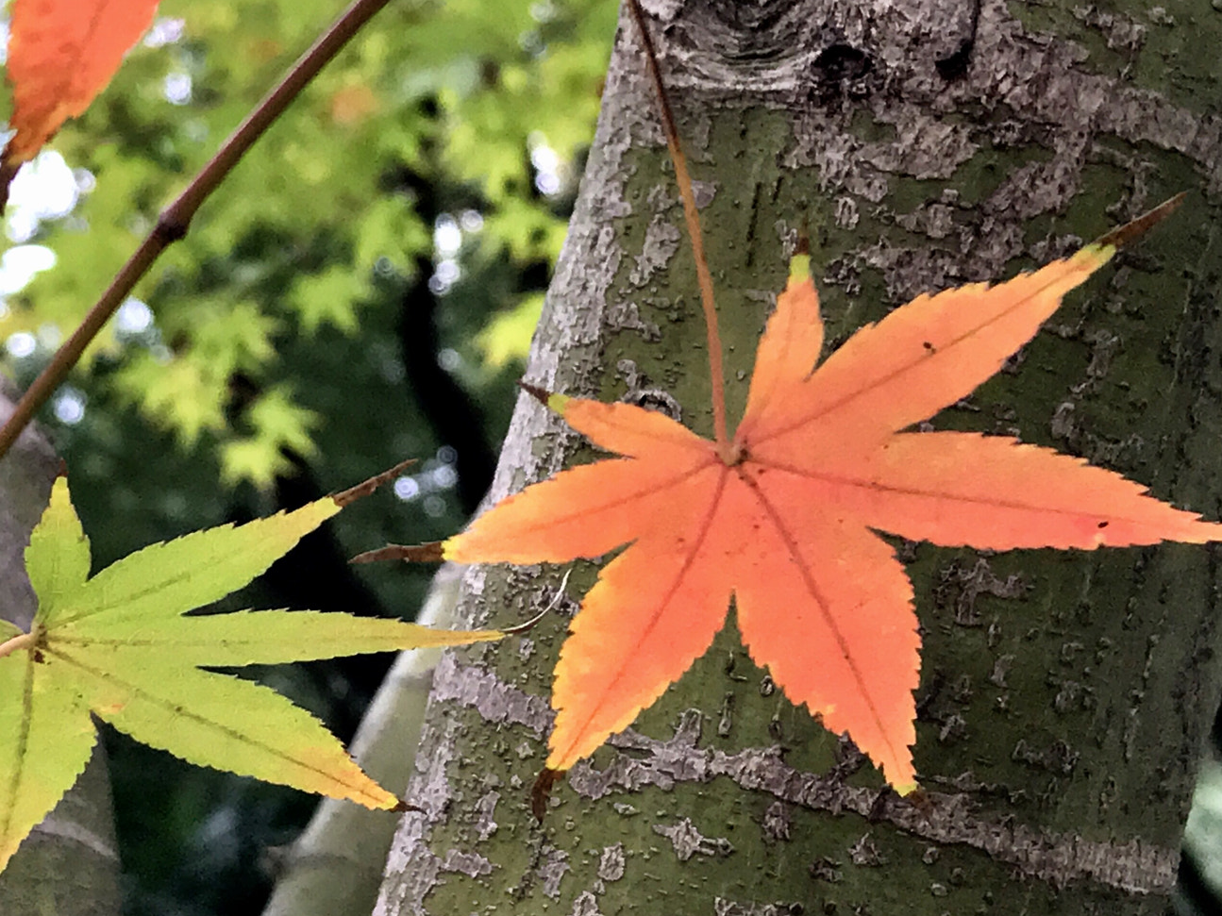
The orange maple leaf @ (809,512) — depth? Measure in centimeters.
Approximately 12.3 cm.
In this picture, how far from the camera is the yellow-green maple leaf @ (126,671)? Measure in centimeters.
Depth: 13.0 cm.
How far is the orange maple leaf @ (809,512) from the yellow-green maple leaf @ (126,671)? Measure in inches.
2.3 in or so.
